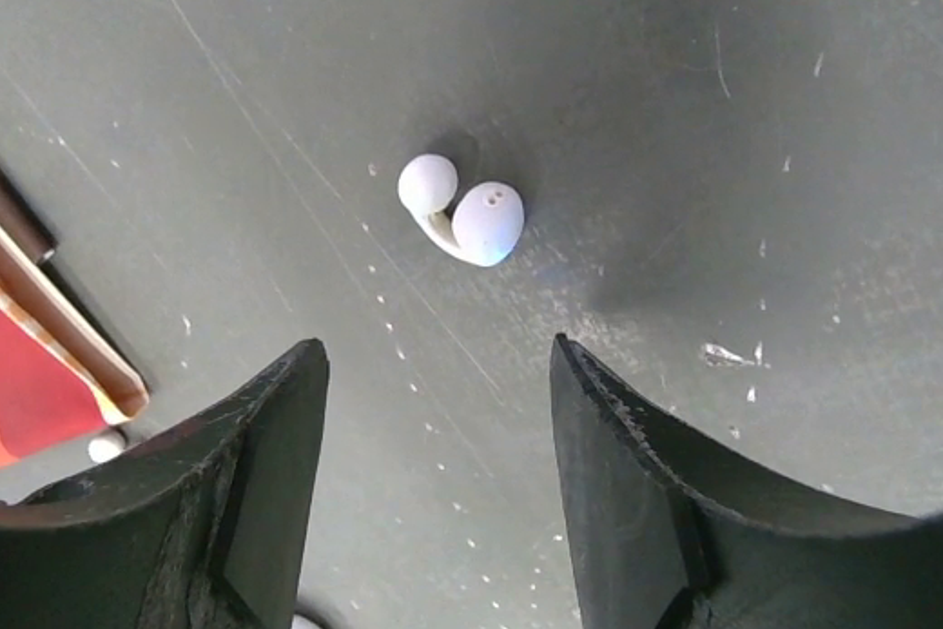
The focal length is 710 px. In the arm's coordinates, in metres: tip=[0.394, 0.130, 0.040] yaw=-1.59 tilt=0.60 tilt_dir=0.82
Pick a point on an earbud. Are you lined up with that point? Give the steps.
Earbud: at (483, 232)
Going straight down, the gripper lands at: (486, 300)
Offset right in the picture ≈ 0.005 m
Offset up in the picture ≈ 0.025 m
Picture right, in the arm's axes = (cos(yaw), sin(yaw)) = (cos(-1.59), sin(-1.59)) = (-0.019, -1.000)
Picture up, in the arm's axes = (-sin(yaw), cos(yaw)) = (1.000, -0.019)
Move = offset right × picture right + offset up × picture up = 0.005 × (-0.019, -1.000) + 0.025 × (1.000, -0.019) = (0.025, -0.005) m
New position = tip + move = (0.394, 0.130) + (0.025, -0.005) = (0.419, 0.125) m
Length of the move = √(0.025² + (-0.005)²) = 0.025 m
Lined up (within 0.02 m)? 0.025 ≥ 0.02, so no
